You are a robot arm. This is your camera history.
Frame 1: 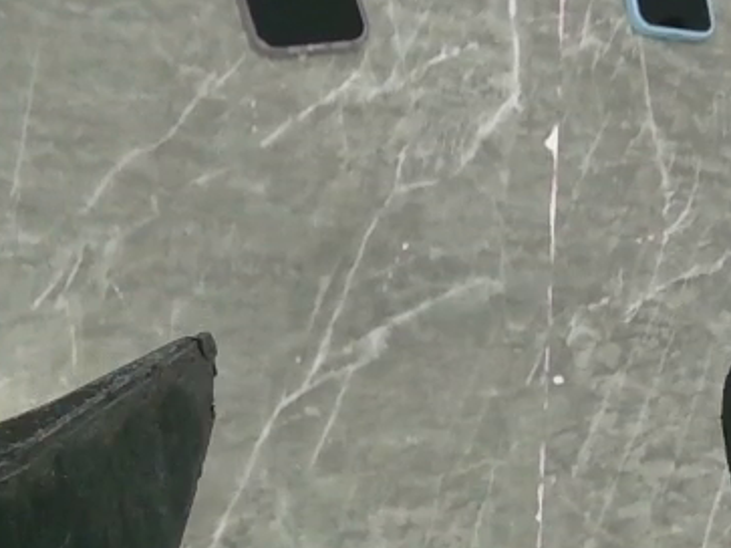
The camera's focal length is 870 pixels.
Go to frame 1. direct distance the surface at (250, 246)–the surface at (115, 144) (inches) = 4
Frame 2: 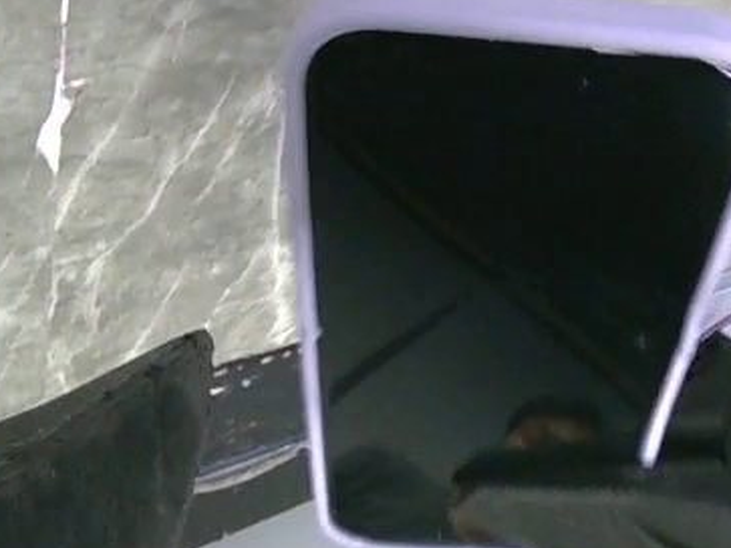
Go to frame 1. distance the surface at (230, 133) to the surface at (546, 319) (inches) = 9
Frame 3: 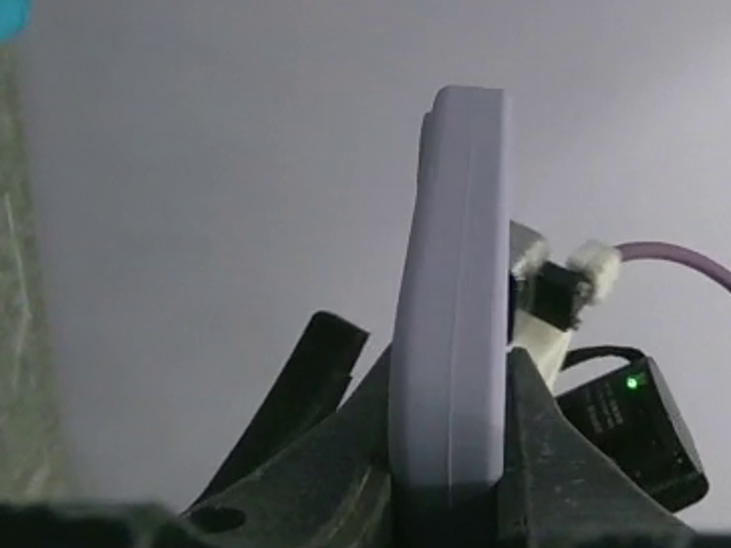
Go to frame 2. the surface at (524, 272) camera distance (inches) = 6
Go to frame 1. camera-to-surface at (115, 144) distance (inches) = 20
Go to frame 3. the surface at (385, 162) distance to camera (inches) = 31
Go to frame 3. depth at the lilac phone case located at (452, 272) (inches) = 4
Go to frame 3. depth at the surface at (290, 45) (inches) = 31
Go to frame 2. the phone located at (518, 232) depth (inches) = 6
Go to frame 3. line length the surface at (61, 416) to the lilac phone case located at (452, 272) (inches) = 30
